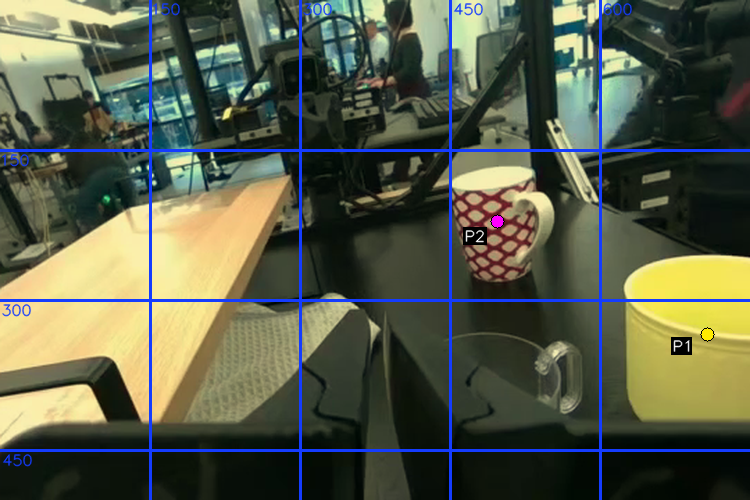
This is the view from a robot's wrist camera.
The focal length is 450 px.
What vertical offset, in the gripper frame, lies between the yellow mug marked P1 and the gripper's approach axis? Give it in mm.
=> 49 millimeters down
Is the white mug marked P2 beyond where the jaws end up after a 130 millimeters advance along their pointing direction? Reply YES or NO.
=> YES
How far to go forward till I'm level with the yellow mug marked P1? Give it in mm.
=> approximately 84 millimeters
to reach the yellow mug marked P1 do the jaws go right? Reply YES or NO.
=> YES
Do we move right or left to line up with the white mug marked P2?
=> right
